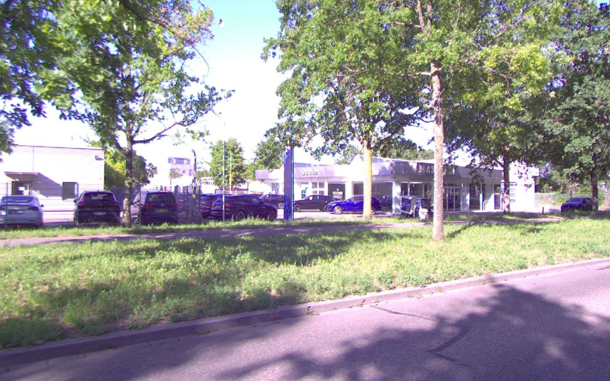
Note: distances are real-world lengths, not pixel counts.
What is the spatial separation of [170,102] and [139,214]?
524cm

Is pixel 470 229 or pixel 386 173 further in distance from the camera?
pixel 386 173

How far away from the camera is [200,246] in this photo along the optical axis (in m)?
9.65

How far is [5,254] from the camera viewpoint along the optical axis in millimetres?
7845

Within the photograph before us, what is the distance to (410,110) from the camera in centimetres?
2152

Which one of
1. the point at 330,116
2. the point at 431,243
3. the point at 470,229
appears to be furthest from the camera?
the point at 330,116

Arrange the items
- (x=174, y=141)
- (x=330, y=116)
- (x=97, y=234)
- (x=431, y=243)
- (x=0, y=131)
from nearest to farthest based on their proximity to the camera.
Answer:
1. (x=0, y=131)
2. (x=431, y=243)
3. (x=97, y=234)
4. (x=174, y=141)
5. (x=330, y=116)

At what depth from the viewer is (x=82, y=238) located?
1026 centimetres

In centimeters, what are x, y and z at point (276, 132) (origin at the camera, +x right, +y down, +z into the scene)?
(-150, -287, 2165)

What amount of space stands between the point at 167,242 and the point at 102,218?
975 centimetres

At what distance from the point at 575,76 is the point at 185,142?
16712 mm

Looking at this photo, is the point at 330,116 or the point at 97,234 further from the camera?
the point at 330,116

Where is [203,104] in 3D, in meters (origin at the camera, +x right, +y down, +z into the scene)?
(-4.13, -3.35, 16.77)

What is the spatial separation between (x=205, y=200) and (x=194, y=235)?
1674cm

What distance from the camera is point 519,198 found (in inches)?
2196

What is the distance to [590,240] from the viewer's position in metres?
11.8

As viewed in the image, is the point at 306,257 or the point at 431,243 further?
the point at 431,243

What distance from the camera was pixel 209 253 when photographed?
307 inches

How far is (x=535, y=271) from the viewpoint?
8.48 m

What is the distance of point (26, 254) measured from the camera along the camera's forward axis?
6928 mm

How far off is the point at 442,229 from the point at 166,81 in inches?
427

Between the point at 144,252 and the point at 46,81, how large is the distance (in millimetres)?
4535

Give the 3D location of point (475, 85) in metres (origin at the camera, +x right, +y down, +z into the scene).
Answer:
(5.74, -3.42, 14.73)
